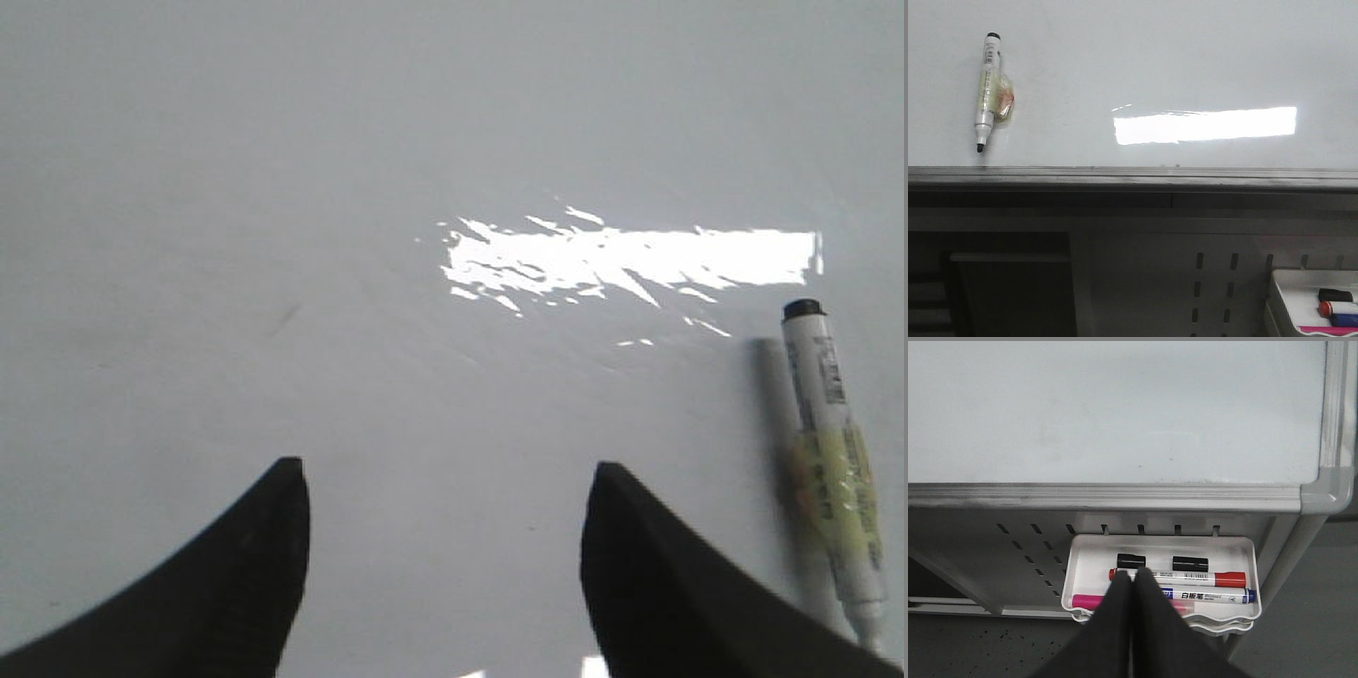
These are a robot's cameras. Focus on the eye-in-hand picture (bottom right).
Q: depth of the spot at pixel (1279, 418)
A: 22.3 cm.
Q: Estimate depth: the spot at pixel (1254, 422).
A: 22.5 cm.
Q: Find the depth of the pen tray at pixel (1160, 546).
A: 39.8 cm.
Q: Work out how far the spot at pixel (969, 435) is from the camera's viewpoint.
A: 24.9 cm.
